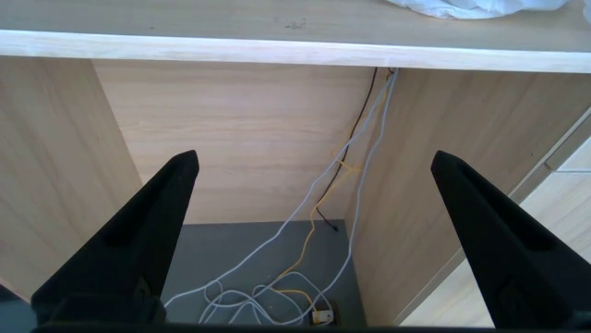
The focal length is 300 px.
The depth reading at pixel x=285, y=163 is 1086 millimetres.
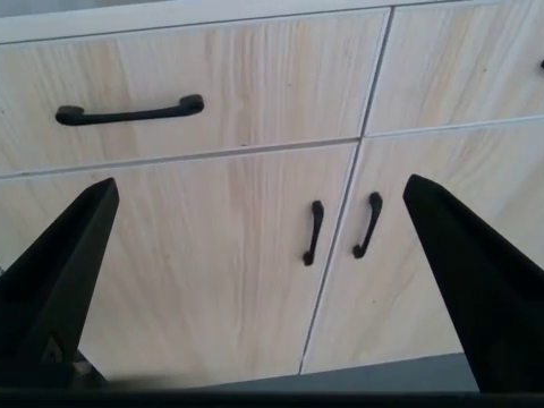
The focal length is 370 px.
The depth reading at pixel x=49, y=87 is 300 millimetres.
